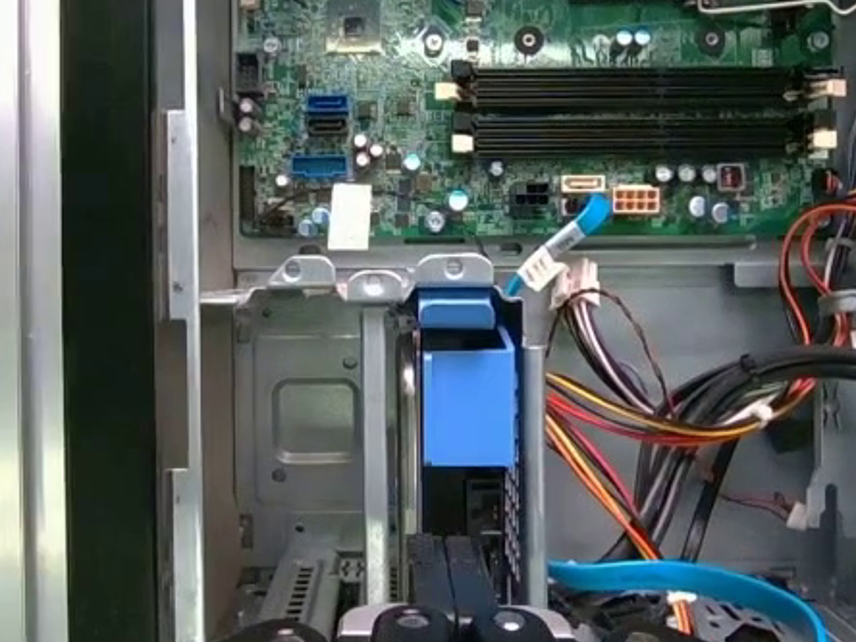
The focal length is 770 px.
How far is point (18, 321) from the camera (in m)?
0.336
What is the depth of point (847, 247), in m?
0.296
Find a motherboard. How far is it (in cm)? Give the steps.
Location: (477, 39)
Endpoints: (238, 23), (831, 23)
Size in the image = 831 - 238 = 593 px
Real size ≈ 24.6 cm
Depth = focal length × real size / size in the image = 770 × 24.6 / 593 = 31.9 cm
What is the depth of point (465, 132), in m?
0.294
